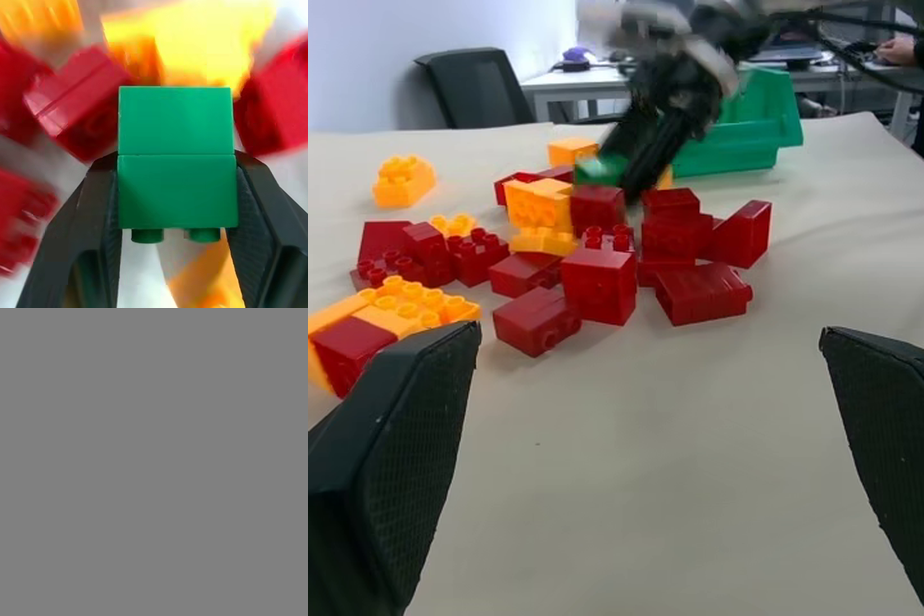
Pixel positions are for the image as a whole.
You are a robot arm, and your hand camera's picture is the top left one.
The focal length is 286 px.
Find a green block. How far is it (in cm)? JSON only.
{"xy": [175, 127], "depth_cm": 8.0}
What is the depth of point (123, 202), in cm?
7.5
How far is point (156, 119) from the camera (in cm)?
8.0
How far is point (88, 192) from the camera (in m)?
0.07
